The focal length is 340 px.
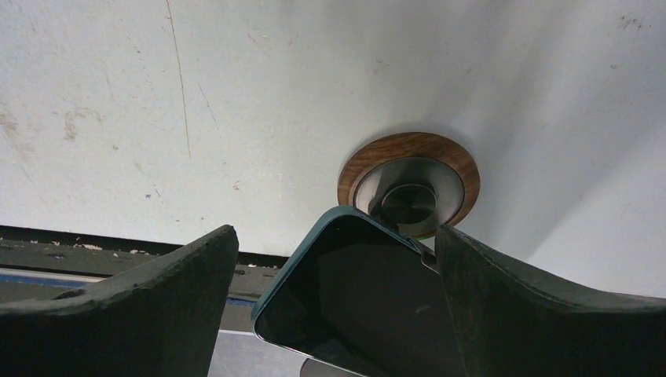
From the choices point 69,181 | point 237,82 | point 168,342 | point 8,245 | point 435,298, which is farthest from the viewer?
point 8,245

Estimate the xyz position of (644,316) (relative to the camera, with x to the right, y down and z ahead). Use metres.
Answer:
(0.043, 0.018, 0.047)

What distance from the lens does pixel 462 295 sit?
0.372ft

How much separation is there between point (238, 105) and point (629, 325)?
18.8cm

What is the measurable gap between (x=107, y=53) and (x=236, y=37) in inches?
2.80

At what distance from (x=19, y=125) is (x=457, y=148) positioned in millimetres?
270

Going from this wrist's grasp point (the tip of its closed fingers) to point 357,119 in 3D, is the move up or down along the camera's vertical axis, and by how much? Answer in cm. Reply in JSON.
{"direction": "up", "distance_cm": 5.8}

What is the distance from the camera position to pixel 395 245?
146 millimetres

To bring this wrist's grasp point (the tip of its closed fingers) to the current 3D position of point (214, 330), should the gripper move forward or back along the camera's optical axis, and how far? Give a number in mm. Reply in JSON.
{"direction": "back", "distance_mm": 28}

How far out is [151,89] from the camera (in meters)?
0.19

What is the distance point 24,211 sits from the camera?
0.846ft

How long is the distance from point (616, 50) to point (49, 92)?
30.6 cm

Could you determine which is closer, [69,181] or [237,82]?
[237,82]

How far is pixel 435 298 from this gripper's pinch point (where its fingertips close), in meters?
0.06

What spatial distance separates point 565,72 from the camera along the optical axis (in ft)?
0.58

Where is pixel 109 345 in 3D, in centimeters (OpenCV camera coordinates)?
(-4.5, 3.1, 6.7)

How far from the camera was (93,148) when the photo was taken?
0.712 feet

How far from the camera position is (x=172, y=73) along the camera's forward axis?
18.2cm

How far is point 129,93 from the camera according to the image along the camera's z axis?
190 mm

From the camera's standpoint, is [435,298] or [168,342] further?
[435,298]

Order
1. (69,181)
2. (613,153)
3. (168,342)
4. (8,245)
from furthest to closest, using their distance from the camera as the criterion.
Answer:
(8,245) > (69,181) > (613,153) > (168,342)

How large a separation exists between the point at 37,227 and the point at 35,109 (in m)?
0.12

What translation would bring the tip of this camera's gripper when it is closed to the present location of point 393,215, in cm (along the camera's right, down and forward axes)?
(3.9, 0.0, 7.7)

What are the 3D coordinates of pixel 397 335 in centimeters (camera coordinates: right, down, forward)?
(3.1, 7.3, 16.7)

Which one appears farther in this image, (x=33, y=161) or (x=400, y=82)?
(x=33, y=161)

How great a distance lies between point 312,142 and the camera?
209 mm
